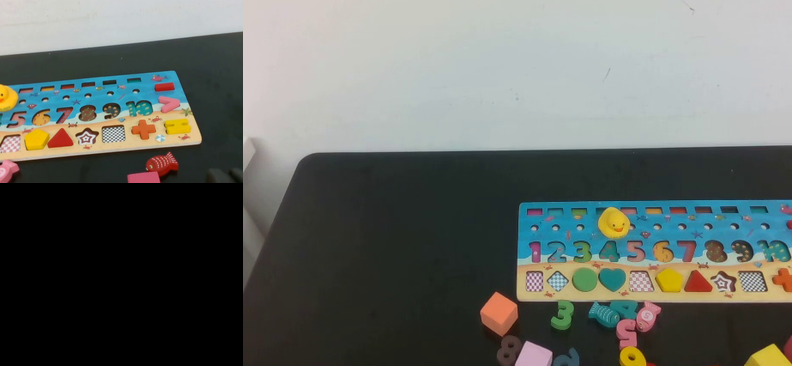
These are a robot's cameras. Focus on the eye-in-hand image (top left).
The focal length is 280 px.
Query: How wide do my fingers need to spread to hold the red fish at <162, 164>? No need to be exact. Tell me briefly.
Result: Edge to edge, the red fish at <162, 164> spans 3 cm.
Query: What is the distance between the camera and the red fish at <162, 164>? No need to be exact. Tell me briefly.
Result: The distance between the lens and the red fish at <162, 164> is 40 cm.
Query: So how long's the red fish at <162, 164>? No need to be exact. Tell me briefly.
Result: A ruler laid along the red fish at <162, 164> would read about 5 cm.
